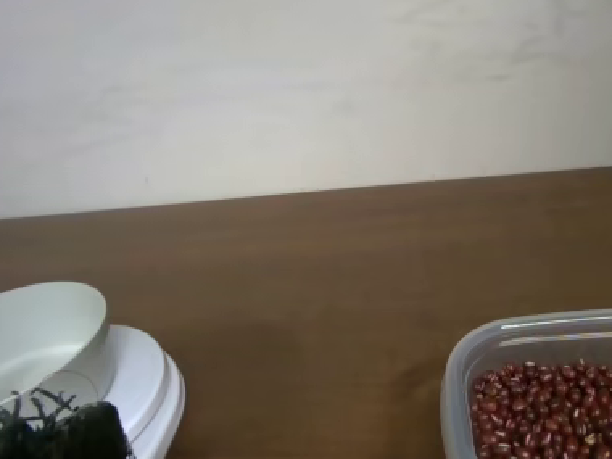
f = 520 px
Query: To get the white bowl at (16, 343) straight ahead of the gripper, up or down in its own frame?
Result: down
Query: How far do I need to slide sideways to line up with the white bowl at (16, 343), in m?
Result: left by 0.235 metres
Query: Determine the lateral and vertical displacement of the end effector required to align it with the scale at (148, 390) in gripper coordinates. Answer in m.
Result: left by 0.138 metres, down by 0.137 metres
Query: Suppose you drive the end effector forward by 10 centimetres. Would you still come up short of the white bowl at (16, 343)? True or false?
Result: true
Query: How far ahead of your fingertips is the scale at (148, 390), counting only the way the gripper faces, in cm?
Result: 17.4 centimetres
